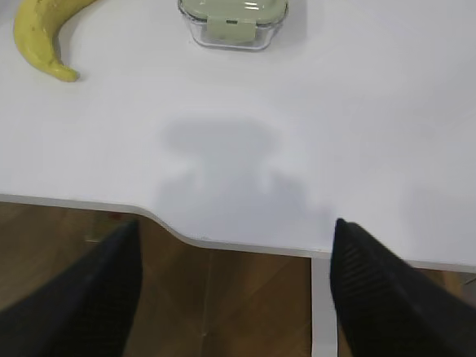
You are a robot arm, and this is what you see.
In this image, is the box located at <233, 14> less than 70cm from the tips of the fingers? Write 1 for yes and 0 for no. 1
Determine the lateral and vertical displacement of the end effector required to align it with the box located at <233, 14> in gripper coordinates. right 0.3cm, up 4.7cm
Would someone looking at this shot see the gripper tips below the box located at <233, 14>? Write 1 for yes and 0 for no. 1
